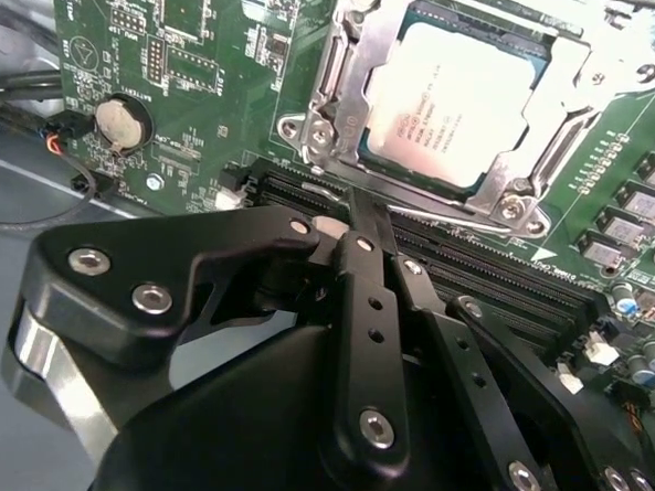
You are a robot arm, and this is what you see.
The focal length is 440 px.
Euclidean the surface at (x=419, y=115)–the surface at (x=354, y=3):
3.8 cm
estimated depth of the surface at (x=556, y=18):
11.7 cm
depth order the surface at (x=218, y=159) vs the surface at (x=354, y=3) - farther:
the surface at (x=218, y=159)
